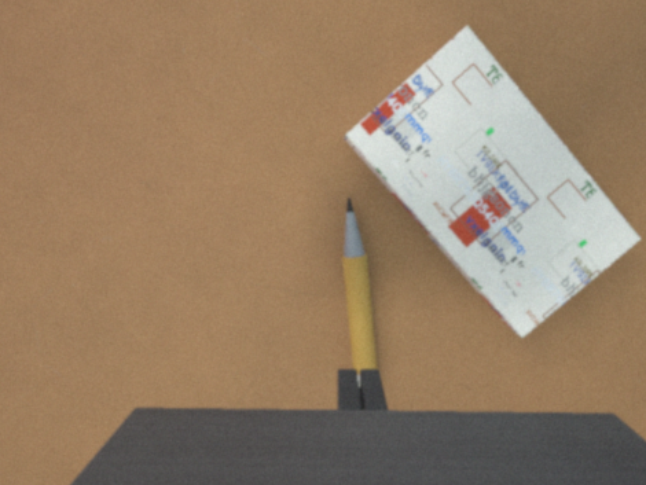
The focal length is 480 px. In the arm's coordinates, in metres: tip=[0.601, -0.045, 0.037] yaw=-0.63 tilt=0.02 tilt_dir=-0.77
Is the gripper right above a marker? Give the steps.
Marker: at (358, 297)
Going straight down, the gripper lands at: (343, 311)
Offset right in the image: about 0.007 m
Offset up in the image: about 0.013 m
Image right, in the arm's axes = (cos(yaw), sin(yaw)) = (cos(-0.63), sin(-0.63)) = (0.808, -0.589)
Image up, in the arm's axes = (-sin(yaw), cos(yaw)) = (0.589, 0.808)
Move = offset right * image right + offset up * image up = 0.007 * (0.808, -0.589) + 0.013 * (0.589, 0.808) = (0.013, 0.006) m
Target = tip + move = (0.601, -0.045) + (0.013, 0.006) = (0.614, -0.039) m
Length of the move = sqrt(0.013^2 + 0.006^2) = 0.014 m
Lined up (within 0.02 m)? 0.014 < 0.02, so yes
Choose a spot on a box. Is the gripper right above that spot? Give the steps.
Box: at (492, 184)
Going straight down, the gripper lands at: (343, 311)
Offset right in the image: about 0.078 m
Offset up in the image: about 0.078 m
Image right, in the arm's axes = (cos(yaw), sin(yaw)) = (cos(-0.63), sin(-0.63)) = (0.808, -0.589)
Image up, in the arm's axes = (-sin(yaw), cos(yaw)) = (0.589, 0.808)
Move = offset right * image right + offset up * image up = 0.078 * (0.808, -0.589) + 0.078 * (0.589, 0.808) = (0.109, 0.017) m
Target = tip + move = (0.601, -0.045) + (0.109, 0.017) = (0.710, -0.028) m
Length of the move = sqrt(0.109^2 + 0.017^2) = 0.110 m
Lined up (within 0.02 m)? 0.110 >= 0.02, so no
